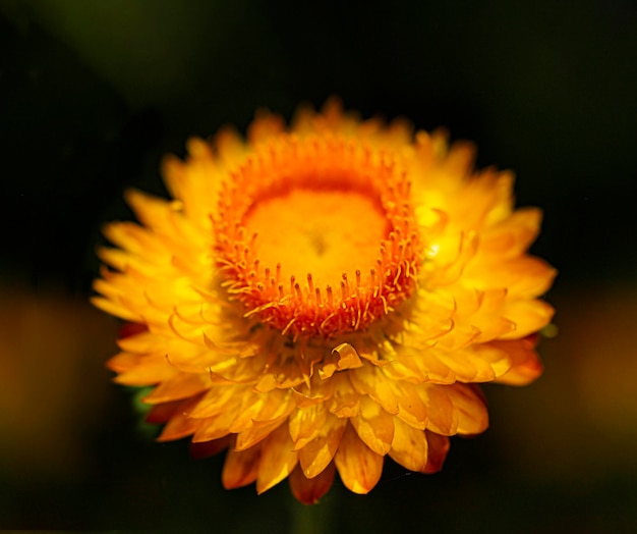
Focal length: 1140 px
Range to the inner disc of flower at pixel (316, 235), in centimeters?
13.2 centimeters
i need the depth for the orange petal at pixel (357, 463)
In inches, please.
4.6 inches
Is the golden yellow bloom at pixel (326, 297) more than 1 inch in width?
yes
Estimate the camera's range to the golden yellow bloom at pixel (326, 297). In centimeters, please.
12.1 centimeters
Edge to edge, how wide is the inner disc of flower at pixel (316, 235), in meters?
0.023 meters
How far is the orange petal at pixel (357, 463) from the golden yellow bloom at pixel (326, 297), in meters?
0.018 meters
